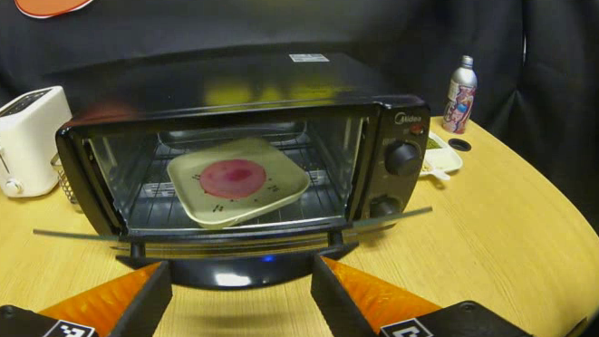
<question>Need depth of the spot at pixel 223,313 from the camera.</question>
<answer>24.2 cm.</answer>
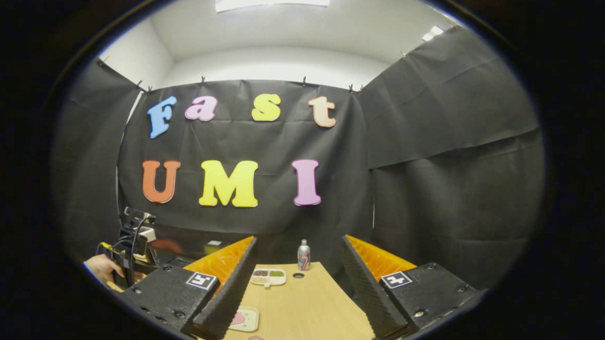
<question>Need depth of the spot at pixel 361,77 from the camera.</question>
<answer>153.7 cm.</answer>
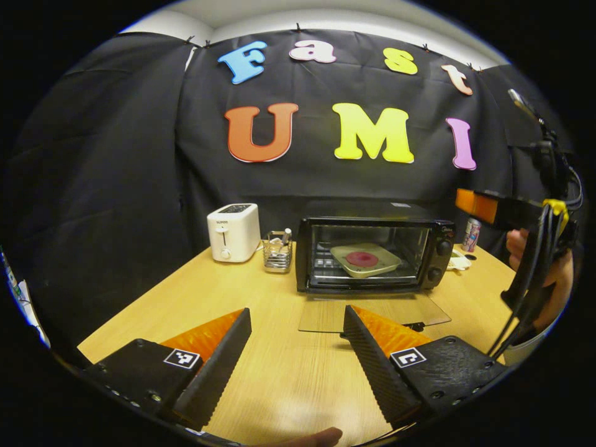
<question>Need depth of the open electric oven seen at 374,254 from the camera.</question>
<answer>46.4 cm.</answer>
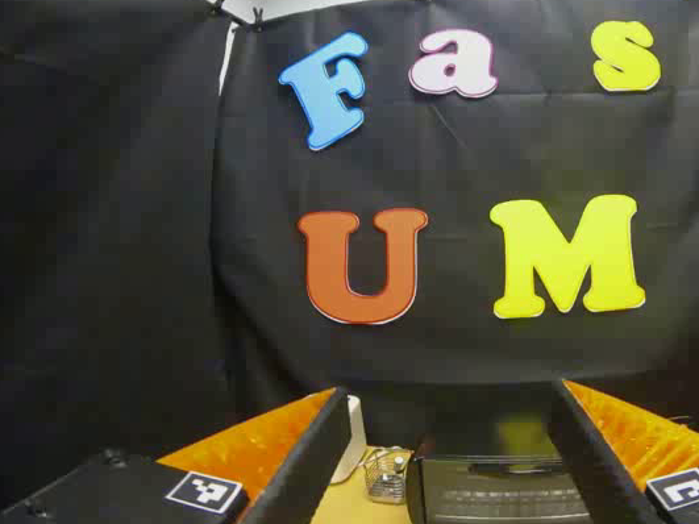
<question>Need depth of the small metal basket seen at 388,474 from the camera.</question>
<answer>63.3 cm.</answer>
